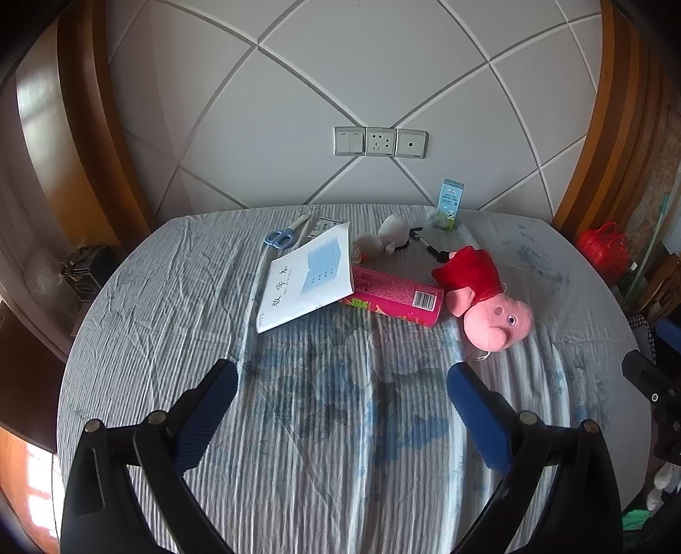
How far away from the viewer does the surface at (428, 408) sit?
33.6 cm

please estimate depth for the surface at (456, 356)
38.2 cm

How much further from the camera does the surface at (501, 155) appear to be than the surface at (506, 291)?
16.9 cm

What depth does the camera see the surface at (437, 249) at?
55.3 cm

What's the depth to the surface at (439, 182)?
73.7 cm

How far apart, point to point, are the surface at (456, 356) and the surface at (437, 249)?
26.3 cm

